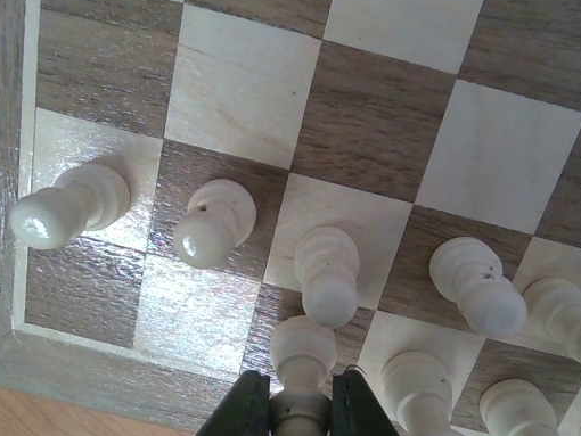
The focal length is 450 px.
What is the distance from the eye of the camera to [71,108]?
0.345 feet

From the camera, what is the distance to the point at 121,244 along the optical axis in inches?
4.49

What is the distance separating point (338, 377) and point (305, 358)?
0.013 m

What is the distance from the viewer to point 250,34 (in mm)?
98

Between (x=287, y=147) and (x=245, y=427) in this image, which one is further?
(x=287, y=147)

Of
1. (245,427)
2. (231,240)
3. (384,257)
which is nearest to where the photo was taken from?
(245,427)

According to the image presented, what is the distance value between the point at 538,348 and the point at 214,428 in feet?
0.302

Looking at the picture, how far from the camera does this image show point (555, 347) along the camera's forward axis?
4.54 inches

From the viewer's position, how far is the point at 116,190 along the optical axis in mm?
106

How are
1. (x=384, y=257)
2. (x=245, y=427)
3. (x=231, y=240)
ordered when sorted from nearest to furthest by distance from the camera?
(x=245, y=427), (x=231, y=240), (x=384, y=257)

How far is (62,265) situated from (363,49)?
0.092 metres

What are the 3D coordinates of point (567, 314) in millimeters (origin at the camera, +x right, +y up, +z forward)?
(63, -22, 98)

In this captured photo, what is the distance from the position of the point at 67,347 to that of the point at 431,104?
11.5cm

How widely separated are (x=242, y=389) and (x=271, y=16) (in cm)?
7.6

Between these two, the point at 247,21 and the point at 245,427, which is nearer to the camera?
the point at 245,427

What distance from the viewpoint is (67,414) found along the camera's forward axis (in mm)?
162

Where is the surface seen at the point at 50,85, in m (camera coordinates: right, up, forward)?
(-0.055, 0.030, 0.104)

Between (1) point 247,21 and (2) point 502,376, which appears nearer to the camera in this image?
(1) point 247,21

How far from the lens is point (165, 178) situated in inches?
4.27

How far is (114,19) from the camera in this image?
0.099 metres

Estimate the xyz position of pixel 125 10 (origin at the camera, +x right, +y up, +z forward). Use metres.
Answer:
(-0.036, 0.045, 0.098)

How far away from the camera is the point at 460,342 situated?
11.6 cm

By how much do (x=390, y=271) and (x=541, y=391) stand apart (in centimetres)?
5.7
